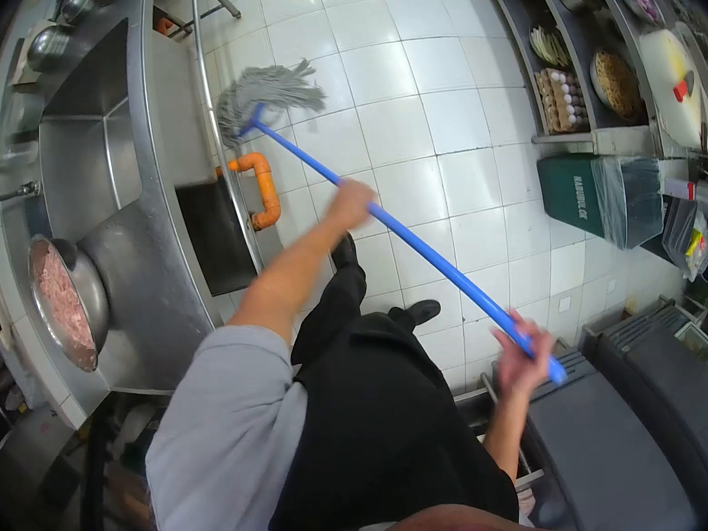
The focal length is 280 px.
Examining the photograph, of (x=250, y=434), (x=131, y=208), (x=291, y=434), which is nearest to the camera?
(x=250, y=434)

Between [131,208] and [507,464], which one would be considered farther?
[131,208]

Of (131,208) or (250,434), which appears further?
(131,208)

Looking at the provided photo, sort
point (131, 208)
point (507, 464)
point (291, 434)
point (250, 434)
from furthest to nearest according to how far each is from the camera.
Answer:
point (131, 208)
point (507, 464)
point (291, 434)
point (250, 434)

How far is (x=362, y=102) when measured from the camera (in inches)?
44.36

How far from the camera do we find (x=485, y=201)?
1.25 metres

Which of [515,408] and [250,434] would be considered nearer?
[250,434]

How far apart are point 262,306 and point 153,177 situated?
0.34 metres

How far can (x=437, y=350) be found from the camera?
144.4 cm

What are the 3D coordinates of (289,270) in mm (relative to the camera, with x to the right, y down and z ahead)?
(-100, 7, 429)

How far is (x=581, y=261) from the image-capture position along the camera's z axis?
1366 millimetres

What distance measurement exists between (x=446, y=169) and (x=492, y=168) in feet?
0.83

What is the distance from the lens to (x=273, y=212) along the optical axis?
935 millimetres

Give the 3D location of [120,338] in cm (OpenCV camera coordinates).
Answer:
(-66.7, 20.5, 56.9)

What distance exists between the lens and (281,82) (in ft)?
3.54

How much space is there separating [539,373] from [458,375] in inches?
53.79

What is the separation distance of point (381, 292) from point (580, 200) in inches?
42.00

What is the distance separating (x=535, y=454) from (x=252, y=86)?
2185 mm

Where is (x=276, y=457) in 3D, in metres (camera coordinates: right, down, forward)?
(-0.056, 0.139, 0.162)

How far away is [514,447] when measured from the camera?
360mm

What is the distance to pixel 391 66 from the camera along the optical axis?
105.5 cm

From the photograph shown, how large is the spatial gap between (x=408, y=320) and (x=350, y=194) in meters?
0.92

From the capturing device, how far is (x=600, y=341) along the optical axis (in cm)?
121.0
